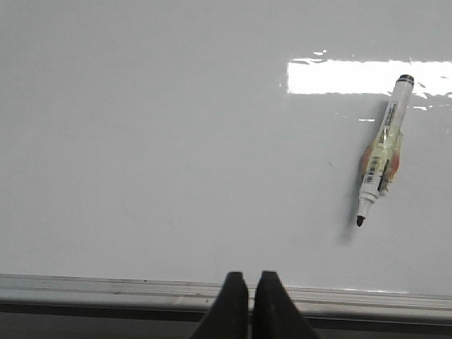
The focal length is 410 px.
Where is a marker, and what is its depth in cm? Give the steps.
Pixel: (382, 154)
Endpoints: (367, 147), (398, 153)
Span in pixels = √((398 − 367)² + (153 − 147)²) = 32 px
Actual span ≈ 2.5 cm
Depth = focal length × actual span ÷ span in pixels = 410 × 2.5 ÷ 32 = 32.0 cm
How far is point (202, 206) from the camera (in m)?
0.333
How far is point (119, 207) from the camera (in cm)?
32.9
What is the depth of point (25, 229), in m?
0.319
